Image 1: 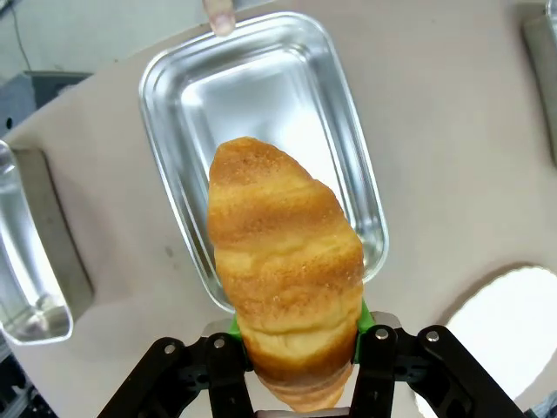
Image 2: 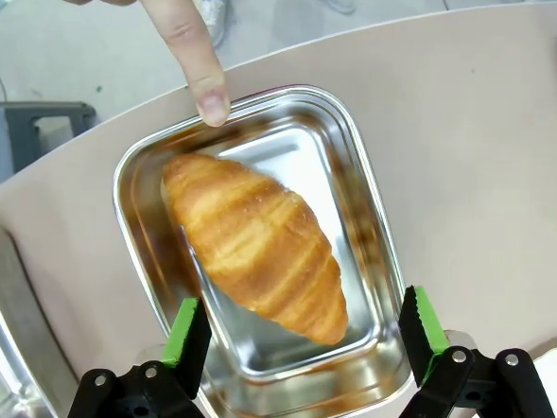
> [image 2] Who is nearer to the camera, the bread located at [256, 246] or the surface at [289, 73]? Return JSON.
{"value": "bread located at [256, 246]"}
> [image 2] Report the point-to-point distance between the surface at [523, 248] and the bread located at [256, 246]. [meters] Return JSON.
{"value_m": 0.211}
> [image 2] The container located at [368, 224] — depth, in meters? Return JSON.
{"value_m": 0.184}
